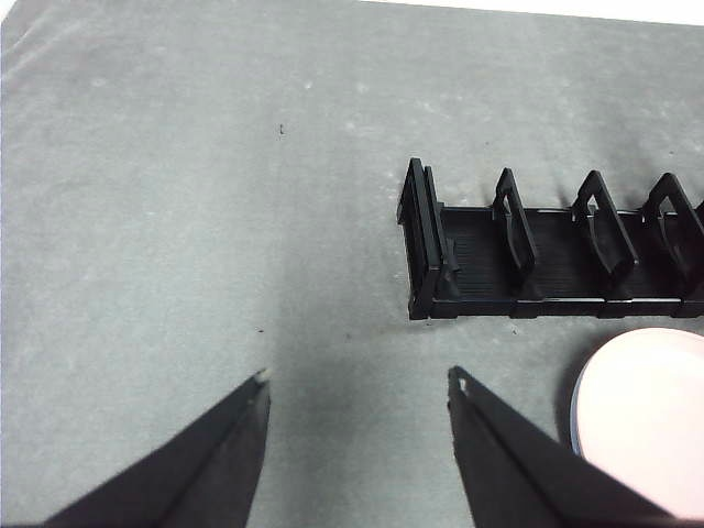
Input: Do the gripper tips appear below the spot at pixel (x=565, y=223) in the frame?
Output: Yes.
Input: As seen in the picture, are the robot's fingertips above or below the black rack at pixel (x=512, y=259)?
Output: In the picture, the robot's fingertips are below the black rack at pixel (x=512, y=259).
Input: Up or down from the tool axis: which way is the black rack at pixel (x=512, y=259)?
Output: Shift down.
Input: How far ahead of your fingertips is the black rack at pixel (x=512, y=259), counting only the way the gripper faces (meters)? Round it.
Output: Close to 0.31 m.
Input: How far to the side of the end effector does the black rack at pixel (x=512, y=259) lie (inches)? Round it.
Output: My estimate is 5 in right.
